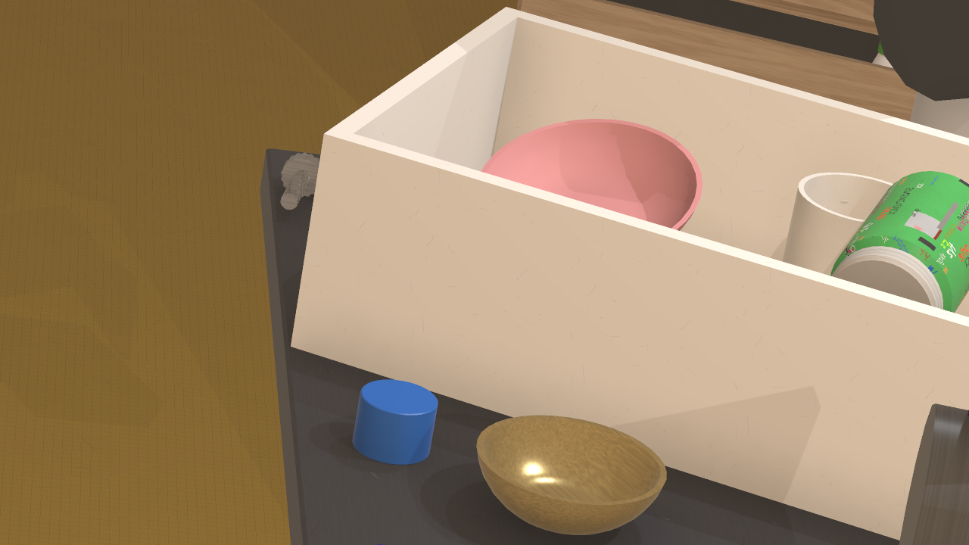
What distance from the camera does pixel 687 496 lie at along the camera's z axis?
1.78 m

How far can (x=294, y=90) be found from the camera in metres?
4.28

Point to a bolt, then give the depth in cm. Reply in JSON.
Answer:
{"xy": [298, 179], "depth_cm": 203.1}

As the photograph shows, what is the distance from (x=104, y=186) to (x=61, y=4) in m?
0.57

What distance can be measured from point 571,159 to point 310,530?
1.050 feet

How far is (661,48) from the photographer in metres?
3.77

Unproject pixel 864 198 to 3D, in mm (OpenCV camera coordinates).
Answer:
(205, -40, 1939)

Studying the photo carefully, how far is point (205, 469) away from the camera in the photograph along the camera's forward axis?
131.15 inches

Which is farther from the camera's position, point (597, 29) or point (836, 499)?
point (597, 29)

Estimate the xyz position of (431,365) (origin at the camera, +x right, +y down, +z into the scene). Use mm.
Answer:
(-27, 48, 1835)

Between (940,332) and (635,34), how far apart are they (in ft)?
6.76

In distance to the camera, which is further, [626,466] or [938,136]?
[938,136]

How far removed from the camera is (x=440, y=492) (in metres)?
1.74

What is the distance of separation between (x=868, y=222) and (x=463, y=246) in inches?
8.07

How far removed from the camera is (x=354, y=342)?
6.061 ft

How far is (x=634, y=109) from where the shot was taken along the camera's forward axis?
2.02 m

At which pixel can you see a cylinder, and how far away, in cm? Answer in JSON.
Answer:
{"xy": [394, 421], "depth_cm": 174.6}

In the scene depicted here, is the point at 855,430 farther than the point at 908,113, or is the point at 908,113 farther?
the point at 908,113

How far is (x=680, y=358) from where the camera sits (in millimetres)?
1782
